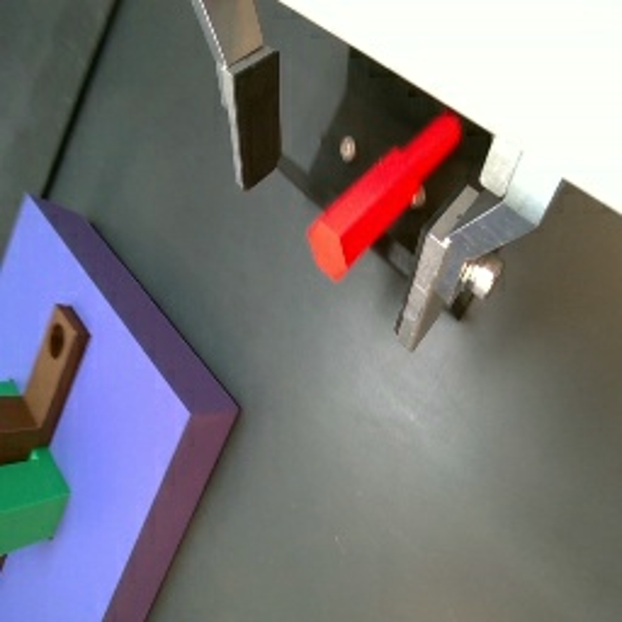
**Question:** Could you check which is nearer to the camera, pixel <360, 161> or pixel <467, 598>?
**Answer:** pixel <467, 598>

**Question:** Pixel <467, 598> is how far from pixel <164, 540>? I need it in meters. Leave out the unit.
**Answer:** 0.195

**Question:** checking depth order, pixel <321, 484> or pixel <477, 212> nearer the camera?
**Answer:** pixel <477, 212>

**Question:** Can you tell if pixel <164, 540> is closer to the camera than pixel <83, 137>? (Y/N)
**Answer:** Y.

